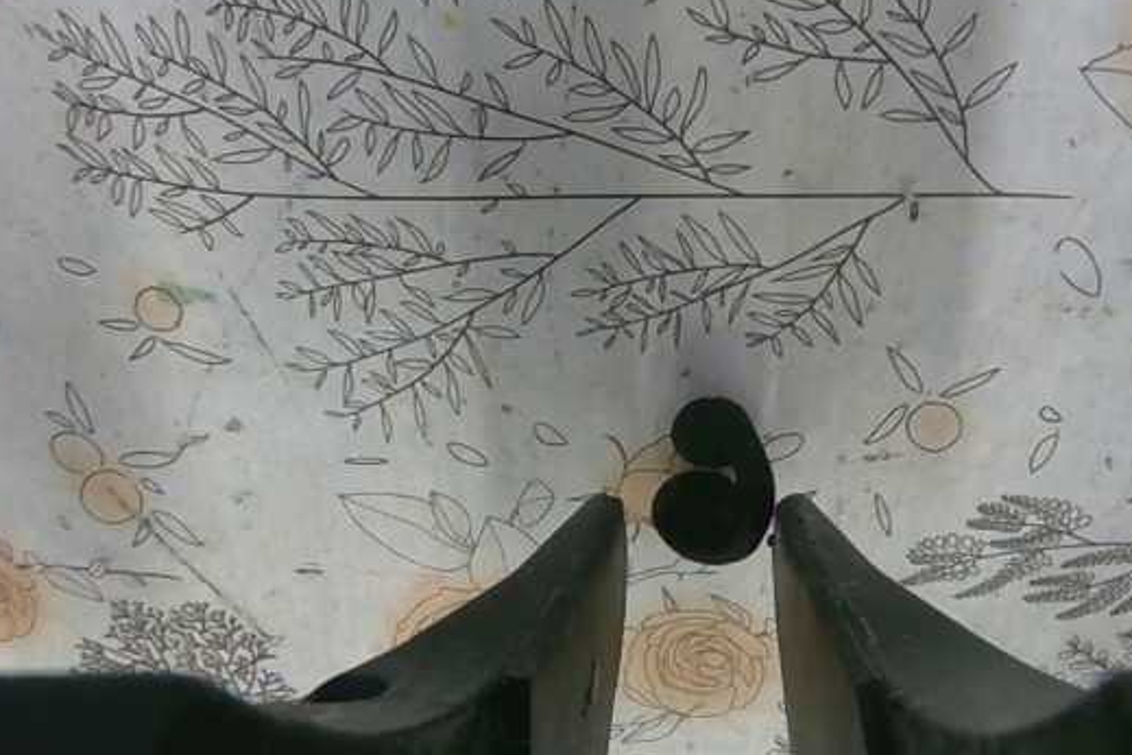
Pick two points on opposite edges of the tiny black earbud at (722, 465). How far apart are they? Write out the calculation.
Real size ≈ 2.8 cm
Endpoints: (698, 562), (738, 405)
Size in pixels = √((738 − 698)² + (562 − 405)²) = 162 px
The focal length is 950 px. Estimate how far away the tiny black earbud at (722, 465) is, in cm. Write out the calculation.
Depth = focal length × real size / size in pixels = 950 × 2.8 / 162 = 16.4 cm
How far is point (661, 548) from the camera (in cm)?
17.0
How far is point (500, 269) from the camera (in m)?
0.151
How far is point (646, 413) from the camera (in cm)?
16.0
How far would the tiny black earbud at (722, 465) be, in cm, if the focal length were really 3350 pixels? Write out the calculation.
Depth = focal length × real size / size in pixels = 3350 × 2.8 / 162 = 57.9 cm
